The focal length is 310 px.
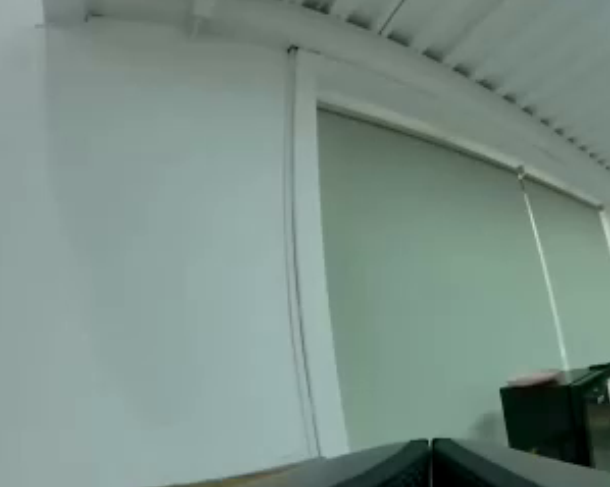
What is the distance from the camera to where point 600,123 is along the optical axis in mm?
1723

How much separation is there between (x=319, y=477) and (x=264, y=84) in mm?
1637

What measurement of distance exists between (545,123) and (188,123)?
8.173 ft

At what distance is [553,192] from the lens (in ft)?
7.37

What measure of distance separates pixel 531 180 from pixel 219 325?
262.0 centimetres

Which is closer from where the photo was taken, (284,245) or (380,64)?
(284,245)

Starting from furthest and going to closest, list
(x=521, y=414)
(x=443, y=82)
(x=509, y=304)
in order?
(x=443, y=82) → (x=509, y=304) → (x=521, y=414)

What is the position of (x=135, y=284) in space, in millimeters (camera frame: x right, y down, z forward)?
(-532, 111, 984)

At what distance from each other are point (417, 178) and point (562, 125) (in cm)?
152.9

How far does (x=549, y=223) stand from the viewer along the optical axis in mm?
2027

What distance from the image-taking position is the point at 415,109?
5.886ft

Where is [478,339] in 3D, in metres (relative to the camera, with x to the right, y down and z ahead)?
(0.894, 0.504, 1.390)

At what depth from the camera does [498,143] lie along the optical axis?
197.7 cm

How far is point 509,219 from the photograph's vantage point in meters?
1.86

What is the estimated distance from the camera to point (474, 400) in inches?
48.50

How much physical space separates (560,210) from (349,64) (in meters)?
2.22

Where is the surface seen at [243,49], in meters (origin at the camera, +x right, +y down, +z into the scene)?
(-0.357, -0.970, 1.551)

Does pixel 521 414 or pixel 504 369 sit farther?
pixel 504 369

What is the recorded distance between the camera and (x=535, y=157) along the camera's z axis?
2.04 meters

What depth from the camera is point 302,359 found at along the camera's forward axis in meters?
0.99

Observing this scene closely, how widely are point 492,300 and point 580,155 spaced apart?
2007mm

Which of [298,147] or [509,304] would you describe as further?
[509,304]

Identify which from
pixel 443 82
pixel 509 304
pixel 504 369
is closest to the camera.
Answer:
pixel 504 369
